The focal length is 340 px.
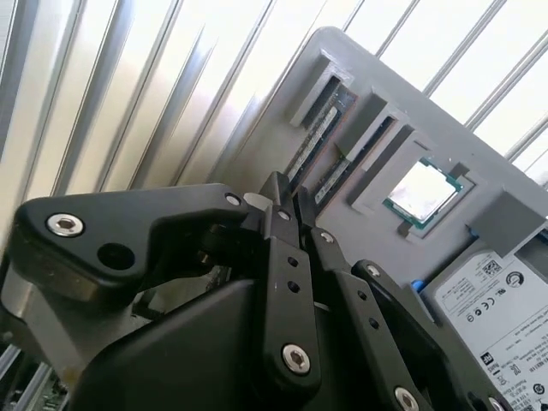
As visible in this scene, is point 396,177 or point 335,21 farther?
point 396,177

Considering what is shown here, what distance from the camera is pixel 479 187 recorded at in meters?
0.207

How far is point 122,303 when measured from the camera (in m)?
0.067

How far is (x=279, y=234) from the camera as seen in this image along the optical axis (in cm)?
11.0

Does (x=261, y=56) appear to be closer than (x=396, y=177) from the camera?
Yes

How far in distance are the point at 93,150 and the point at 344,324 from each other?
0.592ft

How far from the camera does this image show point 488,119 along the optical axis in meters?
0.204

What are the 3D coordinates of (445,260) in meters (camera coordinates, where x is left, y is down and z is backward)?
(-0.127, 0.041, -0.248)

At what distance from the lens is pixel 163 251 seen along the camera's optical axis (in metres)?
0.095

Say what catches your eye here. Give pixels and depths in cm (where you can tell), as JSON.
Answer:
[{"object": "hard drive", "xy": [489, 299], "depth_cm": 20.6}, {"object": "ram", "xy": [313, 136]}]

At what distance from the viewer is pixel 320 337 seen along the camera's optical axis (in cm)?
7.9

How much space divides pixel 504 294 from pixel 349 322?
171mm

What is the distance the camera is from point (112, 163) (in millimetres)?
204

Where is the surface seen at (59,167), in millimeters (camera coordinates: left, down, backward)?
(129, -23, -202)

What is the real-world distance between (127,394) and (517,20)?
23.5 cm

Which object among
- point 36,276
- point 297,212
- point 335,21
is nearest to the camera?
point 36,276

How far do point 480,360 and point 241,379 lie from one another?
0.194m

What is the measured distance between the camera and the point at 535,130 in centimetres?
21.0
